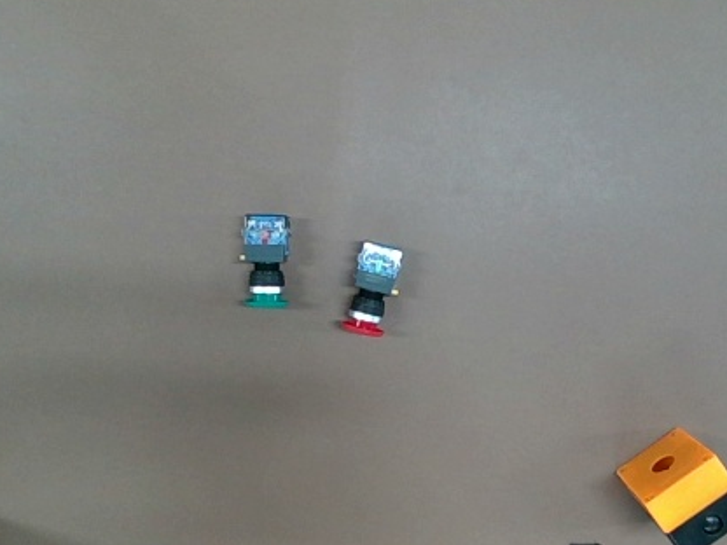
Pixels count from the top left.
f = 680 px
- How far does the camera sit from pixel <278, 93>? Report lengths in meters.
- 0.58 meters
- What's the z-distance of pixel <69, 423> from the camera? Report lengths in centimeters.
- 61 centimeters
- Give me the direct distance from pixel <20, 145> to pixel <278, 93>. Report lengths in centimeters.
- 22 centimeters
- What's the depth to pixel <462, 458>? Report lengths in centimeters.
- 61 centimeters
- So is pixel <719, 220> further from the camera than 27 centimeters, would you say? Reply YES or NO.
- YES
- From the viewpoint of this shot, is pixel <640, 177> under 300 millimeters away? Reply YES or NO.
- NO
